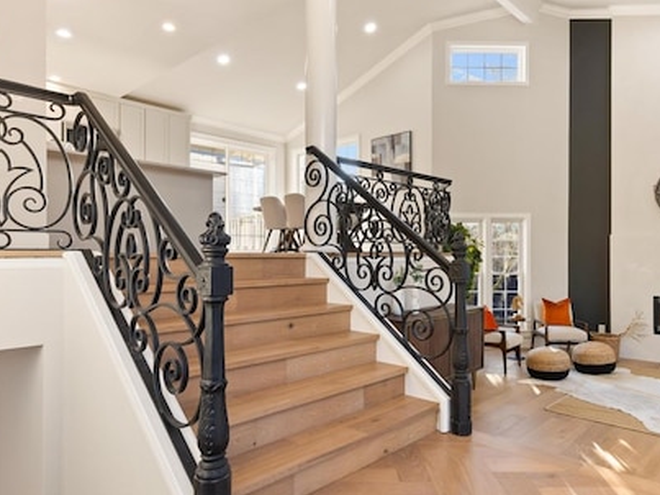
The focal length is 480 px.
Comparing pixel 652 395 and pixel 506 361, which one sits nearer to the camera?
pixel 652 395

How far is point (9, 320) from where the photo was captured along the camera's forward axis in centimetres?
217

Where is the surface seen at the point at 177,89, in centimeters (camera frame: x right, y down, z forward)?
(-242, -252, 789)

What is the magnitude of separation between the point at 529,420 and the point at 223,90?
6705 millimetres

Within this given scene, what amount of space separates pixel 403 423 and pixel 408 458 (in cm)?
18

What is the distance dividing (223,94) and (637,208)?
671cm

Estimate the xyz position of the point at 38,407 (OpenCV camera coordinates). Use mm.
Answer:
(-1336, 736, 2283)

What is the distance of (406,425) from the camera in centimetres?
258

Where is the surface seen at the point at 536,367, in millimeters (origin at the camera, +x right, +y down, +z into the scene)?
(2464, 1437, 5603)

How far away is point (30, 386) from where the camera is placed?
233cm

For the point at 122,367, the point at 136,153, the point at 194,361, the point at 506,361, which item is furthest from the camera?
the point at 136,153

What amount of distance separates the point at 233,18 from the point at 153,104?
12.2 ft

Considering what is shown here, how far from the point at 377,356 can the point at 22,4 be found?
3470 mm

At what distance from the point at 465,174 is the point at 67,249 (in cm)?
618

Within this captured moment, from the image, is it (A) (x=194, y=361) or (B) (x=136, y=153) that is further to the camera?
(B) (x=136, y=153)

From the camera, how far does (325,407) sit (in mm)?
2463

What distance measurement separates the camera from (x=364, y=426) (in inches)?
95.8

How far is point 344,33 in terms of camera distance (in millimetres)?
7457

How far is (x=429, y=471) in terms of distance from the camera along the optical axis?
90.5 inches

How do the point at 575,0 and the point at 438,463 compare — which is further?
the point at 575,0

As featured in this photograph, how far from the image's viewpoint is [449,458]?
2434 millimetres

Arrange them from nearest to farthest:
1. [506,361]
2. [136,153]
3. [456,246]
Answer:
[456,246] < [506,361] < [136,153]

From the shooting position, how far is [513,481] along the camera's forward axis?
218 centimetres
